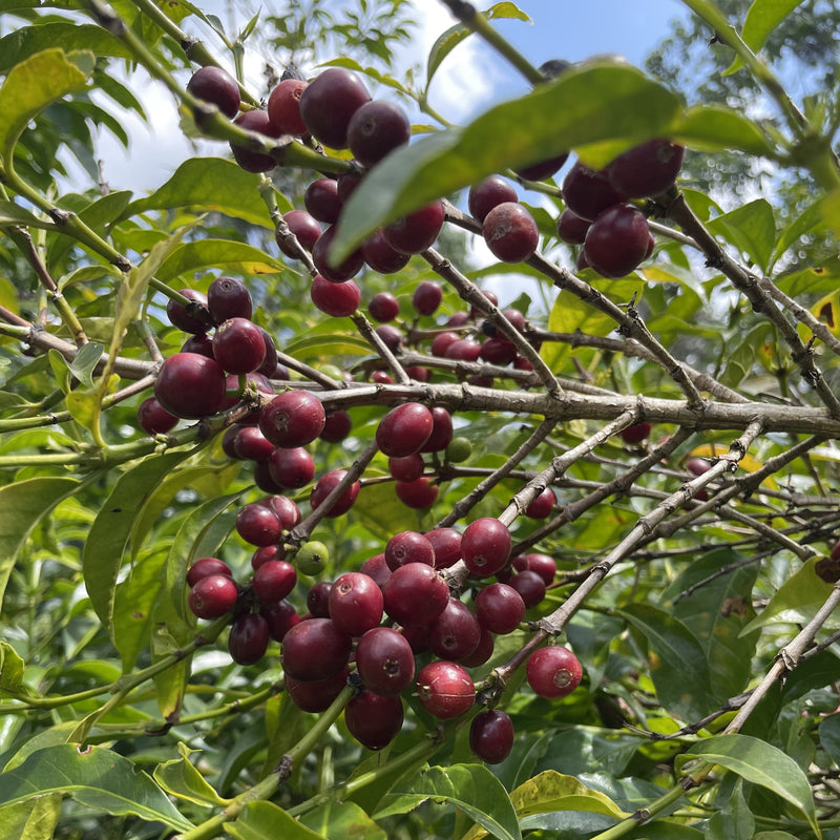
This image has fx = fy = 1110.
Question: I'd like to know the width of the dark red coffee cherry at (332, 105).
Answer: roughly 1.2 centimeters

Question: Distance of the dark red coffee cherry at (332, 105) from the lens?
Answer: roughly 24.1 centimeters

